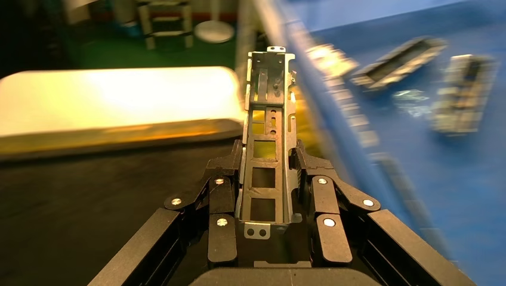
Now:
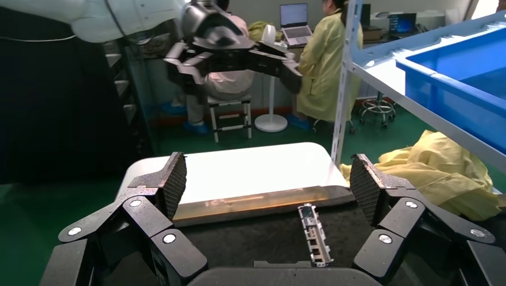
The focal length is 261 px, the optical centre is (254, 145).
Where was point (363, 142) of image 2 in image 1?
hidden
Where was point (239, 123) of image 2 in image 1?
[177, 28]
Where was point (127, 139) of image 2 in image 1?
[32, 36]
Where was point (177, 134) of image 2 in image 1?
[104, 34]
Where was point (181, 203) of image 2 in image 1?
[55, 130]
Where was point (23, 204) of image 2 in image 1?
out of view
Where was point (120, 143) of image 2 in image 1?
[23, 40]
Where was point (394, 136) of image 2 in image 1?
hidden
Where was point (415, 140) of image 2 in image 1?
hidden
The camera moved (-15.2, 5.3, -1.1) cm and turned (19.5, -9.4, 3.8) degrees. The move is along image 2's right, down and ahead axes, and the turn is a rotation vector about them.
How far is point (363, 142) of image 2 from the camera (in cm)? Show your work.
Same point in image 1: hidden, so can't triangulate
Estimated depth ≈ 236.0 cm
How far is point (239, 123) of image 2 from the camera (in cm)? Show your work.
Same point in image 1: (177, 28)
Lens distortion: small
With the camera's turn undone = (177, 28) rotated by (-19.5, 9.4, -3.8) degrees = (222, 129)
Shift in x = 222 - 239 = -17 px
Pixels from centre = 222 - 254 = -32 px
Depth = (focal length × move right - pixels from centre × move ahead) / shift = (261 × (-15.2) - (-32) × (-1.1)) / (-17) = (-3967.2 - 35.2) / (-17) = -4002.4 / (-17) = 235.4 cm
